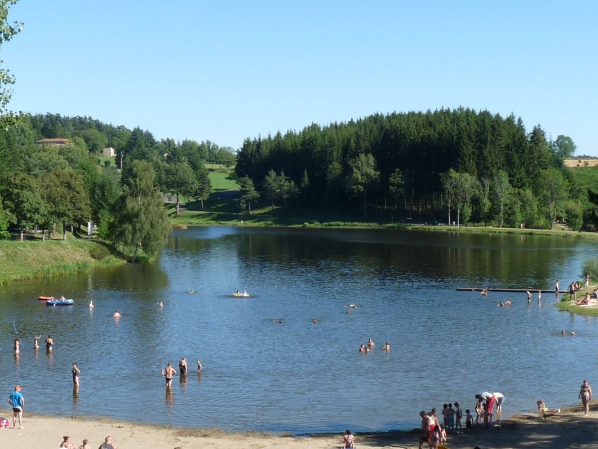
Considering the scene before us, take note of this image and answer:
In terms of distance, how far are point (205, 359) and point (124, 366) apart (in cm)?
463

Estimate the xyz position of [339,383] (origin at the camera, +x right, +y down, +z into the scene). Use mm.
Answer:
(2051, 8106, 38003)

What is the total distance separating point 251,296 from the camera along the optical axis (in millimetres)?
65350

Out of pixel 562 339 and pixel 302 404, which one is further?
pixel 562 339

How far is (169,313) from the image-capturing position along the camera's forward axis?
57.3 meters

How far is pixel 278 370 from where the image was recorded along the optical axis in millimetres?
40346

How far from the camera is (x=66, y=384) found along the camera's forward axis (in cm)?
3728

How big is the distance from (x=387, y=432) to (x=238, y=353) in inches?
629

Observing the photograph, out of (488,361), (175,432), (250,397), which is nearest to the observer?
(175,432)

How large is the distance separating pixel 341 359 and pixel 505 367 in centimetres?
916

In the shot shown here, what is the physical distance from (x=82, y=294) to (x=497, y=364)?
38.8 metres

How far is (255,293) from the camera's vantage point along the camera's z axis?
221ft

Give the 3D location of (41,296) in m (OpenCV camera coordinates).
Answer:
(-21.67, 6.09, 62.79)

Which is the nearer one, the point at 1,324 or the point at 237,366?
the point at 237,366

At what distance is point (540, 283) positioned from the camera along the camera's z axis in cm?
7084

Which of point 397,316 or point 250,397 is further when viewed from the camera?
point 397,316

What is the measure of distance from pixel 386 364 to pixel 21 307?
1243 inches

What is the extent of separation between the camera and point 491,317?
55.2 metres

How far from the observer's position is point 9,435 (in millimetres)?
28645

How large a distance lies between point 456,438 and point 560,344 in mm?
20506

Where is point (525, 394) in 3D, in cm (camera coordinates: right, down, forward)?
(1095, 820, 3590)

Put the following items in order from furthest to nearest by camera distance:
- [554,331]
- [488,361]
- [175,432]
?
[554,331] > [488,361] > [175,432]

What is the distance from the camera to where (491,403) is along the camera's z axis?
1204 inches
